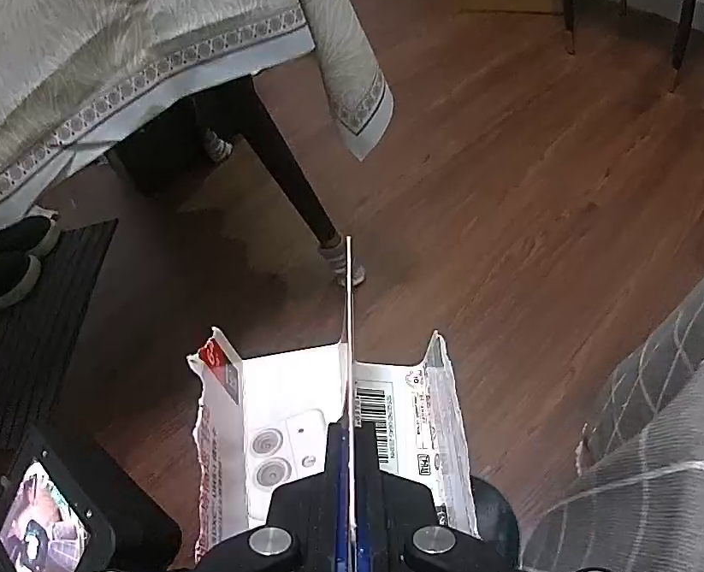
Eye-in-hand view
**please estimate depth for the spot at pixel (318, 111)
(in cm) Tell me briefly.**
From the lens, the spot at pixel (318, 111) is about 121.9 cm away.

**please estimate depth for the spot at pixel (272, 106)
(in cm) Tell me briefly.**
From the lens, the spot at pixel (272, 106) is about 128.8 cm away.

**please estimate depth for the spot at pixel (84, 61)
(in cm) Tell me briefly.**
From the lens, the spot at pixel (84, 61) is about 37.6 cm away.

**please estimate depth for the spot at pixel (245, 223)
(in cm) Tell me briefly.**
From the lens, the spot at pixel (245, 223) is about 100.7 cm away.

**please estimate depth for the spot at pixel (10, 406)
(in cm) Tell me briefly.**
From the lens, the spot at pixel (10, 406) is about 83.8 cm away.

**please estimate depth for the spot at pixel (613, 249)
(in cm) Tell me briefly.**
From the lens, the spot at pixel (613, 249) is about 78.2 cm away.

